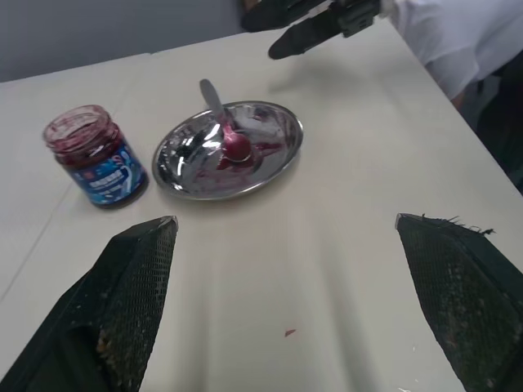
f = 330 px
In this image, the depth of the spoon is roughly 30.2 centimeters.
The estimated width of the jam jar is 5.2 centimeters.
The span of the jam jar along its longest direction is 9.1 centimeters.
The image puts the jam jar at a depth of 25.4 centimeters.
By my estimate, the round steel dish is 31.0 centimeters from the camera.
